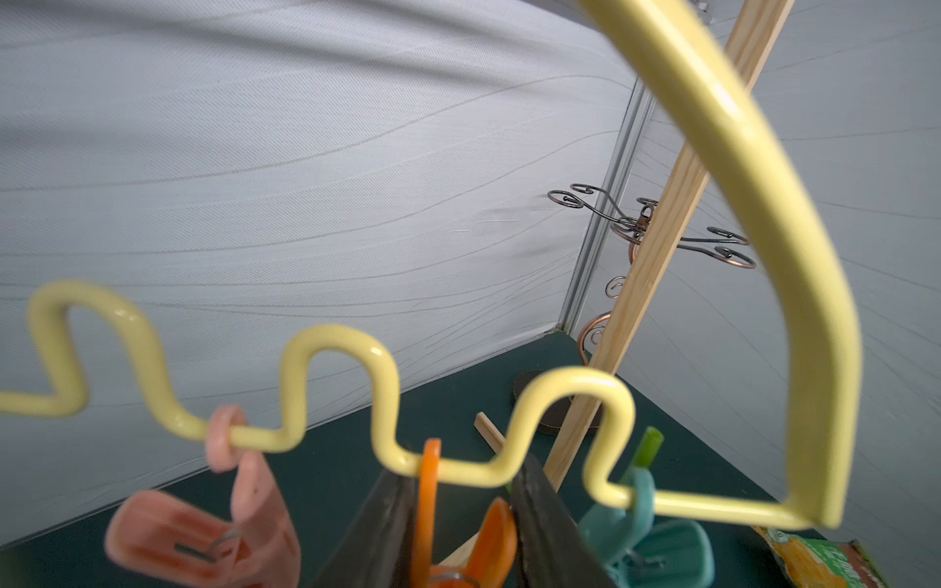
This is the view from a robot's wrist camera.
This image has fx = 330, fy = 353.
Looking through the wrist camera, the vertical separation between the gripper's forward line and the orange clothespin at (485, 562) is 0.3 centimetres down.
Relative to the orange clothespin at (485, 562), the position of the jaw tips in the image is higher.
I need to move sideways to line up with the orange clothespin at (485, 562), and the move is 0.5 centimetres right.
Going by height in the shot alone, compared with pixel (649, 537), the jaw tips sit higher.
